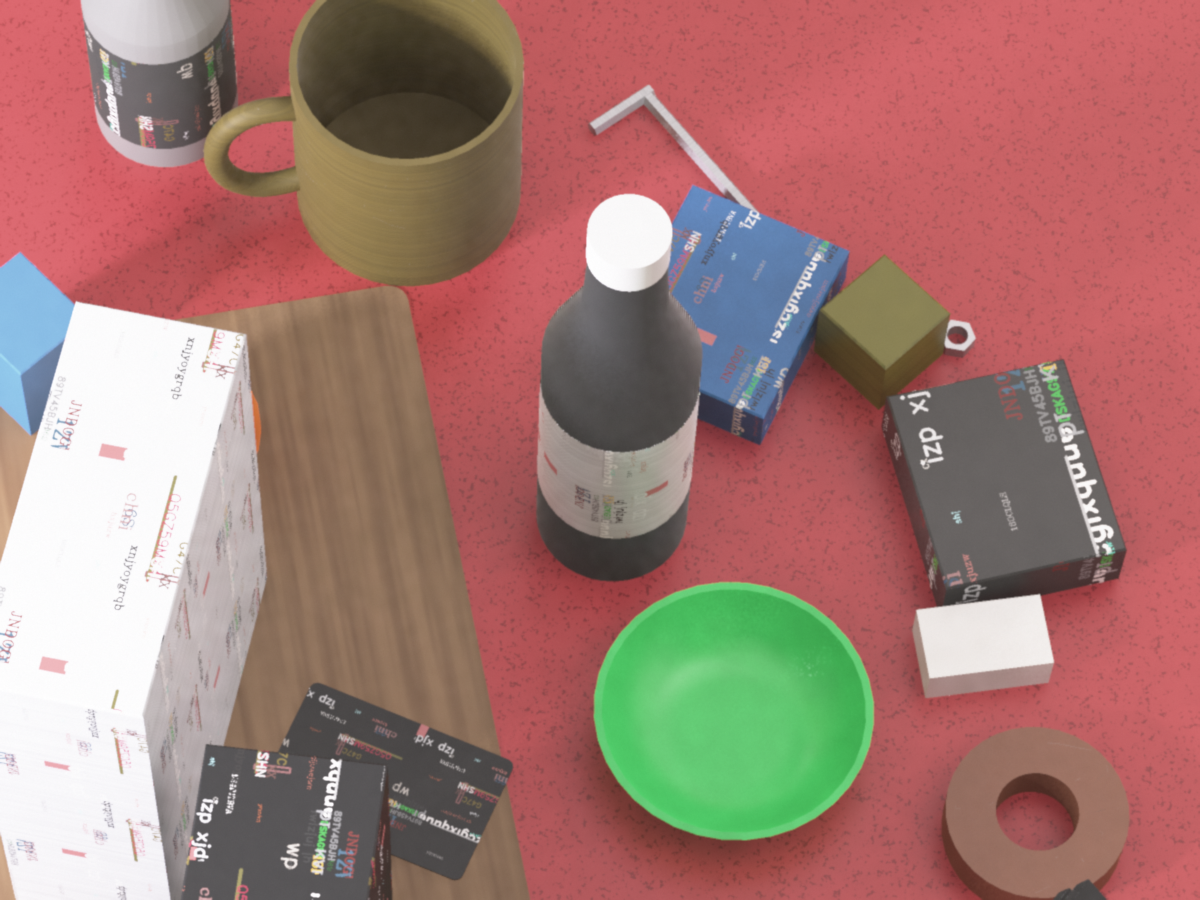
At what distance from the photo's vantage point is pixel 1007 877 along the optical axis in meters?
1.834

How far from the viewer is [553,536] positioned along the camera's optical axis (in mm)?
1894

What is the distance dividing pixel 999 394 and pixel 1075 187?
0.120 meters

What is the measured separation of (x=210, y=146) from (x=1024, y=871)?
429 mm

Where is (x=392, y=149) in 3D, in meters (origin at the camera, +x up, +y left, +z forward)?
(0.123, 0.085, 1.985)

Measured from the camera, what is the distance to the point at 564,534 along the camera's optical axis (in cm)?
188.2

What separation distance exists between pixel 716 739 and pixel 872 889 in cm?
8.4

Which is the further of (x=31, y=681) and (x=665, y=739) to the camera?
(x=665, y=739)

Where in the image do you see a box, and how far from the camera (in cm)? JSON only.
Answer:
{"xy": [1003, 486], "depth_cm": 189.7}

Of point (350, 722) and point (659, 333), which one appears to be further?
point (350, 722)

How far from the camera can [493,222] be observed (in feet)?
6.386

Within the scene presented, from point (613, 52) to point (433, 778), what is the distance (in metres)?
0.335

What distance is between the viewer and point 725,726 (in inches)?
73.80

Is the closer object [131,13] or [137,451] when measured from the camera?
[137,451]

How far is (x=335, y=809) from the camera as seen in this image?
1.679 metres

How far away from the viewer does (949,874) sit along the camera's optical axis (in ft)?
6.082

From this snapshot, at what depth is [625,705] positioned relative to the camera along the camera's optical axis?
1.866m

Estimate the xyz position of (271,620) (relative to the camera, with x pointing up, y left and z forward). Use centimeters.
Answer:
(-6.7, 12.9, 189.3)
